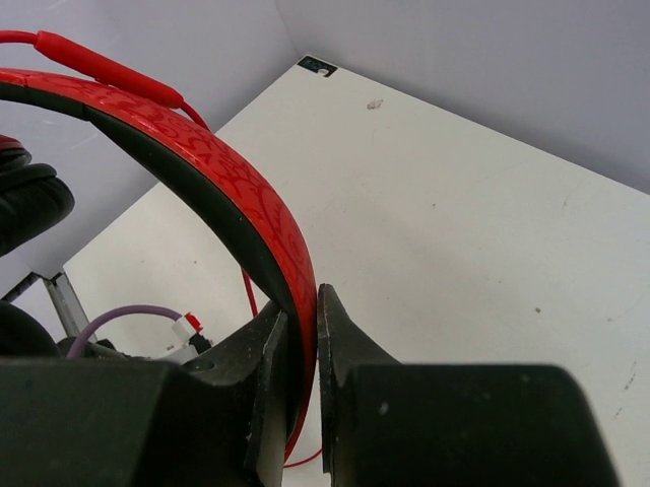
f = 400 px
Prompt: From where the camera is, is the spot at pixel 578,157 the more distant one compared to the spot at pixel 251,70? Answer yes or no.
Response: No

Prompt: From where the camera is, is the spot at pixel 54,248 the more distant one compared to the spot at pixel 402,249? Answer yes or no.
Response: Yes

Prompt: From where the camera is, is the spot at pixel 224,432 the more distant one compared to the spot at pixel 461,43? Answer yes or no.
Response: No

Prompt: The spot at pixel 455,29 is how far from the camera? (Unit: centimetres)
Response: 56.1cm

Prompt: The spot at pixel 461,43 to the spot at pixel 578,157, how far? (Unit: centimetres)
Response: 23.5cm

